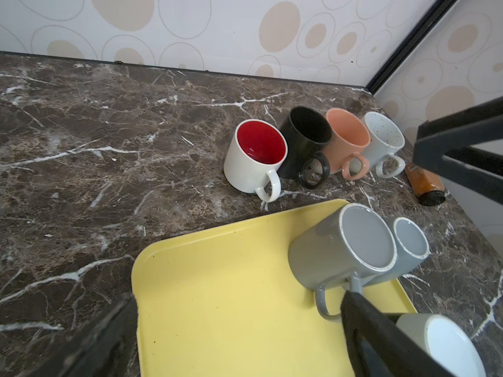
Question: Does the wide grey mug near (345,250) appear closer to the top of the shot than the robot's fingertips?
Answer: yes

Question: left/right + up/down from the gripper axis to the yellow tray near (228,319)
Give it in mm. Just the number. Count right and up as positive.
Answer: [-12, -169]

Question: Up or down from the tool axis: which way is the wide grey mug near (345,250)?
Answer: down

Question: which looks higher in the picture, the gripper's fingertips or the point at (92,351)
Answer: the gripper's fingertips

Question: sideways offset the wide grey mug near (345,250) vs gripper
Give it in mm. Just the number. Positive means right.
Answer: 113

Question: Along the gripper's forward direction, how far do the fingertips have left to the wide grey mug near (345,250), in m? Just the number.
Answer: 0.113

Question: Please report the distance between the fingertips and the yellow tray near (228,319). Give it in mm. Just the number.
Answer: 199

